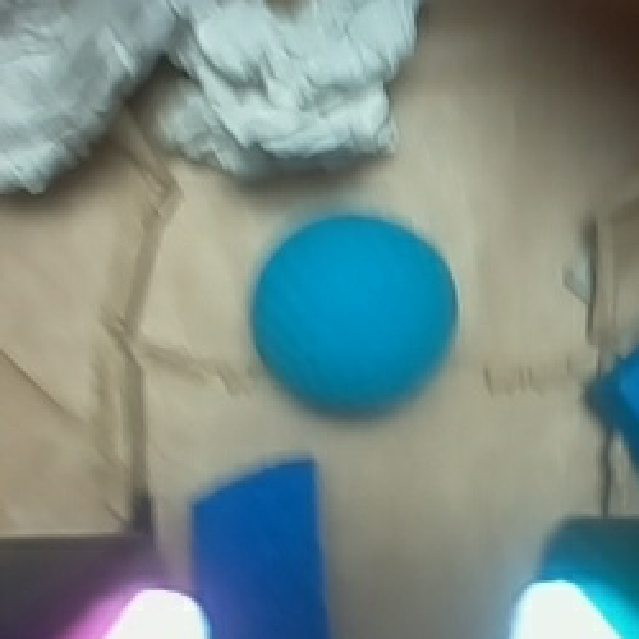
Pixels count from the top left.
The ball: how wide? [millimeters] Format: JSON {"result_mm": 40}
